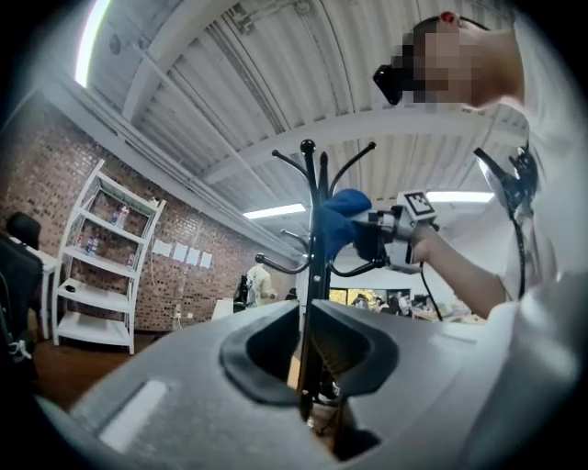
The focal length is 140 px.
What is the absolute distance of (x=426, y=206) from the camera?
189mm

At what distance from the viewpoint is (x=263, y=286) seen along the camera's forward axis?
173.3 centimetres

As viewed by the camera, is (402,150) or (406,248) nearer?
(406,248)

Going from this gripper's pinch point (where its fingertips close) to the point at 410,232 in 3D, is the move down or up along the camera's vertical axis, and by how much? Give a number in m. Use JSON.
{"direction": "up", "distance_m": 0.054}

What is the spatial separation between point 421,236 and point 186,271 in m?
2.805

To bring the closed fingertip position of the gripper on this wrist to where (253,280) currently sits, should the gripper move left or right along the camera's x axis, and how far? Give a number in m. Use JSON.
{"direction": "left", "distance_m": 0.639}

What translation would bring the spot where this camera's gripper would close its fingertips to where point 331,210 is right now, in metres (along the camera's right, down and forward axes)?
(0.046, -0.092, 0.122)

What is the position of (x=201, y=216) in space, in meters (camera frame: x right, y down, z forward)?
(-1.829, -0.314, 2.265)

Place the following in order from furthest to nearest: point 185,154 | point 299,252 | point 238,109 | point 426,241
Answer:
point 299,252 → point 185,154 → point 238,109 → point 426,241

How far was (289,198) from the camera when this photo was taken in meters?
2.651

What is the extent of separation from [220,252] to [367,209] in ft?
9.837

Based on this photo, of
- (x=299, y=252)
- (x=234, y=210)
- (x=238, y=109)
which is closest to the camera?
(x=238, y=109)

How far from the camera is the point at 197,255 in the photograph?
2.126 metres

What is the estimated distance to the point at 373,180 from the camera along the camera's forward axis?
6.243 feet

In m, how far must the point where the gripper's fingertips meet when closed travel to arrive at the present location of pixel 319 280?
0.150

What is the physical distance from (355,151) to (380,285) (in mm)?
4475

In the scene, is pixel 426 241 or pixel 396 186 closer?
pixel 426 241

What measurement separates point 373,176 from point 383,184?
0.253 meters

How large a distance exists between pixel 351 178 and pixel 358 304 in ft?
9.538

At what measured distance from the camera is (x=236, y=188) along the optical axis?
2.467 m

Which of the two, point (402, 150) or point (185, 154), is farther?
point (185, 154)

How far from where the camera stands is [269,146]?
1412mm

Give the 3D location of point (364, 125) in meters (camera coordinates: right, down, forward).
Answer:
(0.595, -0.996, 1.020)

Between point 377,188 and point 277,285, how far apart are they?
4.006 meters

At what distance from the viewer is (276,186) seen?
2.354 m

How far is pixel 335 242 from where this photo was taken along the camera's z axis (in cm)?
23.2

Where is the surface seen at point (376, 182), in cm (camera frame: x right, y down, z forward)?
(118.7, -79.0, 192.5)
